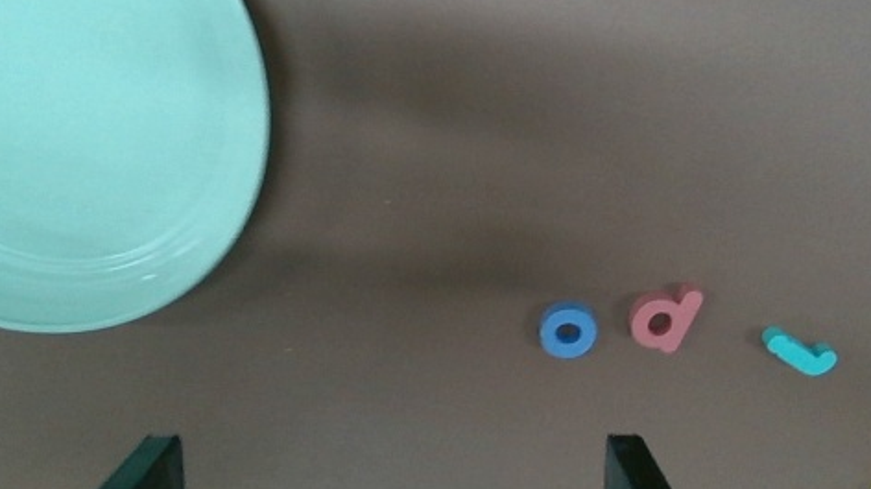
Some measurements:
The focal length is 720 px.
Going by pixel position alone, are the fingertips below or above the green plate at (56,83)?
Below.
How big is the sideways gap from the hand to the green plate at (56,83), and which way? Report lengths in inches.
Left: 5.6 inches.
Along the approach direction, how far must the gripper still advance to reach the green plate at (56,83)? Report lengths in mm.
126 millimeters.
